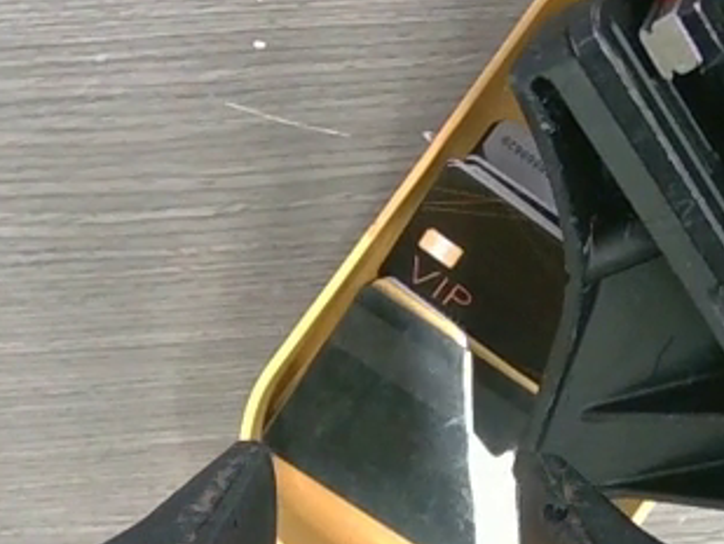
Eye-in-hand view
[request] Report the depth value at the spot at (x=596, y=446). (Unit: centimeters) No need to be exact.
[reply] 21cm
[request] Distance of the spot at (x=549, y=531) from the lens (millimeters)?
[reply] 108mm
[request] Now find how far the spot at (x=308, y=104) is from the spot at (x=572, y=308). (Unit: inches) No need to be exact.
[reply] 5in
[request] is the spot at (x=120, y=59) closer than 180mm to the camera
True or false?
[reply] False
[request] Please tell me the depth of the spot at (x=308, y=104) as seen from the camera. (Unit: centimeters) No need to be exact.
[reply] 30cm
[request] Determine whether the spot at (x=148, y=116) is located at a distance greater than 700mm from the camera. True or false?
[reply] False
